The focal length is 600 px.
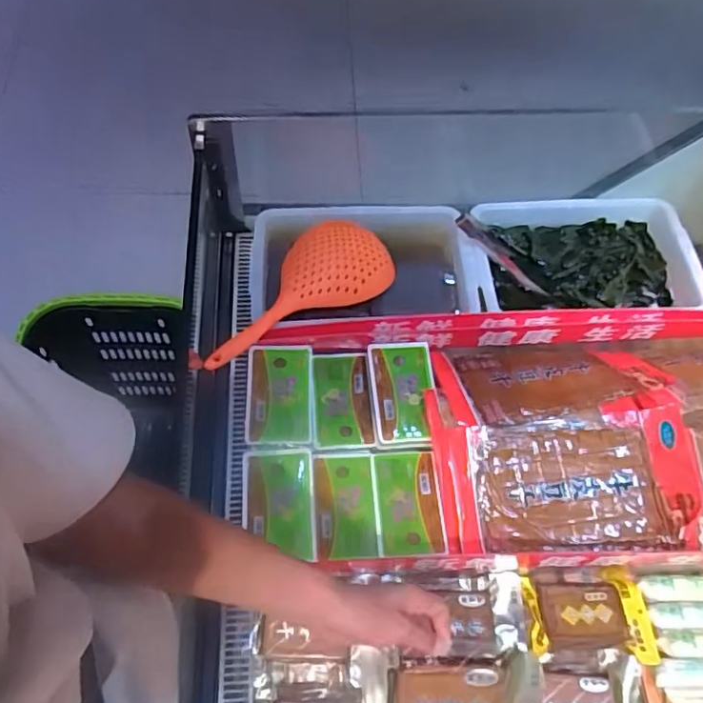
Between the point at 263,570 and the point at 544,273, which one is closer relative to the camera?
the point at 263,570

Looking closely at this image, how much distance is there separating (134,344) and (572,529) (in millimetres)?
985

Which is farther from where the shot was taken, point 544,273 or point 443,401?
point 544,273

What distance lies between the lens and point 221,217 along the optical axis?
38.00 inches

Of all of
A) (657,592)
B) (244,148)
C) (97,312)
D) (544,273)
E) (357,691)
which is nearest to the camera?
(357,691)

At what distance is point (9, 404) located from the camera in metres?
0.289

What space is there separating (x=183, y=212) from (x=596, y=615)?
5.690 ft

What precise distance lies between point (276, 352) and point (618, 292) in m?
0.554

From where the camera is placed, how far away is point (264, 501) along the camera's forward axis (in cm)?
74.2

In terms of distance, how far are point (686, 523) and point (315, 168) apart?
704 mm

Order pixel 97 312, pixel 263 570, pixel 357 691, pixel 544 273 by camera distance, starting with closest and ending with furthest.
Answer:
pixel 263 570
pixel 357 691
pixel 544 273
pixel 97 312

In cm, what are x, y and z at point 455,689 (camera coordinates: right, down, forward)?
(9.8, 31.7, 54.3)

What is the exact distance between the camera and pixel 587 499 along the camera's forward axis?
752 mm

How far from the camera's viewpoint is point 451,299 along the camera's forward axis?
0.934 meters

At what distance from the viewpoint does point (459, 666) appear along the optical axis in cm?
54.7

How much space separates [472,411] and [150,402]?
37.92 inches

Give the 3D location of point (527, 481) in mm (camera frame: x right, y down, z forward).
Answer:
(226, 169, 764)

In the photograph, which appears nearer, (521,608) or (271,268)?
(521,608)

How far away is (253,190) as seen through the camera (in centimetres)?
96.5

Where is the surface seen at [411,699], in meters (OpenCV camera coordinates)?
(0.056, 0.332, 0.551)

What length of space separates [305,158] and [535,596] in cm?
69.4

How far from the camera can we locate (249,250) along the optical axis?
40.07 inches

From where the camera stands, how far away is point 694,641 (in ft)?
2.432
